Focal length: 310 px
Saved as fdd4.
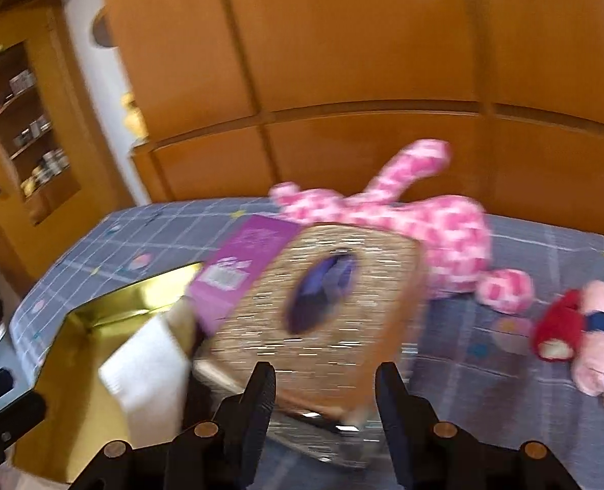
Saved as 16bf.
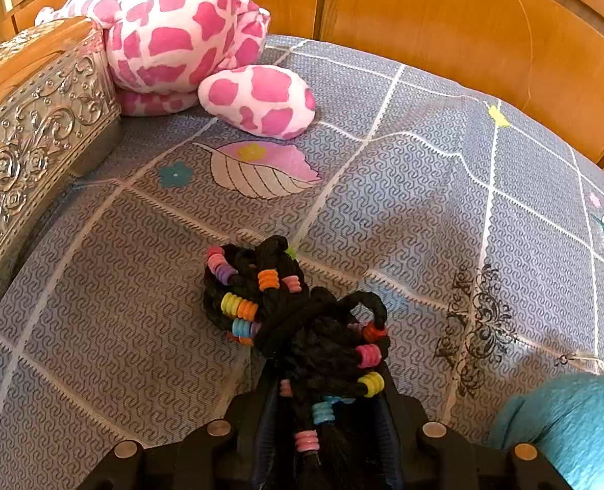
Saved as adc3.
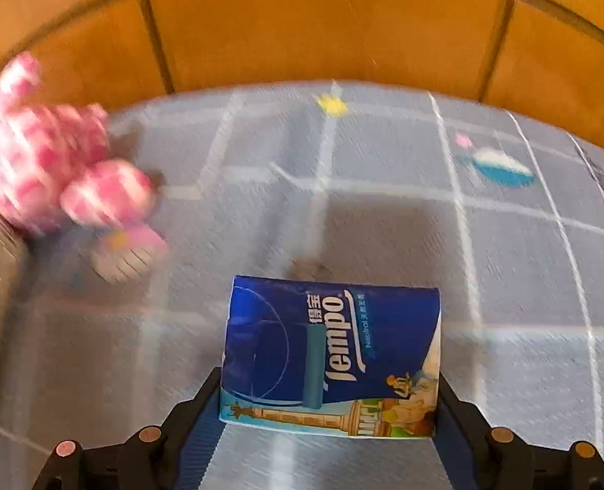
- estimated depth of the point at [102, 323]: 18.3 cm
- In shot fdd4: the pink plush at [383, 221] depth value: 26.5 cm
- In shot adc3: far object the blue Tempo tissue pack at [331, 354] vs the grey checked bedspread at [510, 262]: the grey checked bedspread
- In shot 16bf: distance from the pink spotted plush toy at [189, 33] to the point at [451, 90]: 24.6 cm
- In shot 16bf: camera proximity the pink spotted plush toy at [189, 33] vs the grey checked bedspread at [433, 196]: the pink spotted plush toy
